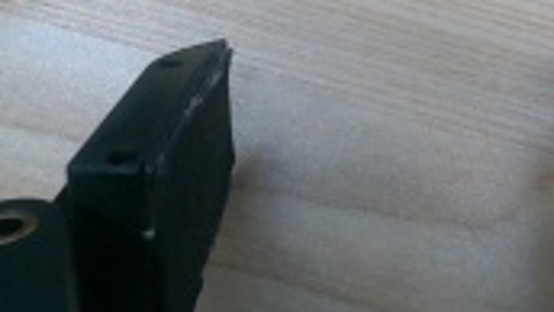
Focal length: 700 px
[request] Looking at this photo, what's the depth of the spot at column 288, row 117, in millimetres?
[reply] Approximately 115 mm.
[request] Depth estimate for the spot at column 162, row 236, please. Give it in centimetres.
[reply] Approximately 6.9 cm.
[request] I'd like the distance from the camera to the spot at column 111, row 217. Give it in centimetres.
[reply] Approximately 6.7 cm.
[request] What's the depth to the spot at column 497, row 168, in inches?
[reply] Approximately 4.3 in.
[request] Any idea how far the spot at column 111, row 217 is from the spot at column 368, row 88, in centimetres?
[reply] Approximately 6.0 cm.
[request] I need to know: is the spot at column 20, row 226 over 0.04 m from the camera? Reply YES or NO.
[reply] YES.
